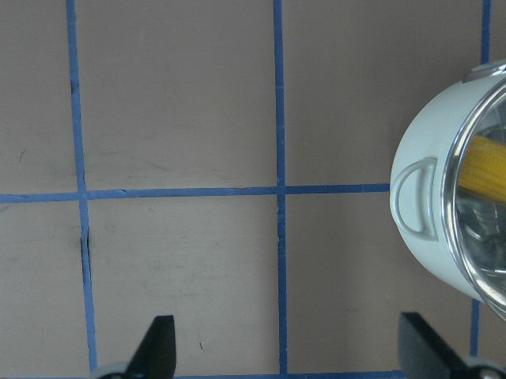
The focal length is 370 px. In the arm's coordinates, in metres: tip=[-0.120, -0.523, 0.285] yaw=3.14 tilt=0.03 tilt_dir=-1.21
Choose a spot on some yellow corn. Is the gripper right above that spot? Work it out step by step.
Yellow corn: at (482, 177)
Spot straight below the gripper: (268, 220)
Error right in the picture: about 0.203 m
Error up in the picture: about 0.053 m
Picture right, in the arm's axes = (cos(yaw), sin(yaw)) = (cos(3.14), sin(3.14)) = (-1.000, 0.002)
Picture up, in the arm's axes = (-sin(yaw), cos(yaw)) = (-0.002, -1.000)
Move = error right * picture right + error up * picture up = 0.203 * (-1.000, 0.002) + 0.053 * (-0.002, -1.000) = (-0.203, -0.053) m
Target = tip + move = (-0.120, -0.523) + (-0.203, -0.053) = (-0.323, -0.576) m
Distance to move = sqrt((-0.203)^2 + (-0.053)^2) = 0.210 m
Lined up (within 0.02 m)? 0.210 >= 0.02, so no
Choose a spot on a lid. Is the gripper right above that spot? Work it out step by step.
Lid: at (473, 189)
Spot straight below the gripper: (268, 220)
Error right in the picture: about 0.199 m
Error up in the picture: about 0.041 m
Picture right, in the arm's axes = (cos(yaw), sin(yaw)) = (cos(3.14), sin(3.14)) = (-1.000, 0.002)
Picture up, in the arm's axes = (-sin(yaw), cos(yaw)) = (-0.002, -1.000)
Move = error right * picture right + error up * picture up = 0.199 * (-1.000, 0.002) + 0.041 * (-0.002, -1.000) = (-0.199, -0.041) m
Target = tip + move = (-0.120, -0.523) + (-0.199, -0.041) = (-0.319, -0.564) m
Distance to move = sqrt((-0.199)^2 + (-0.041)^2) = 0.203 m
Lined up (within 0.02 m)? 0.203 >= 0.02, so no
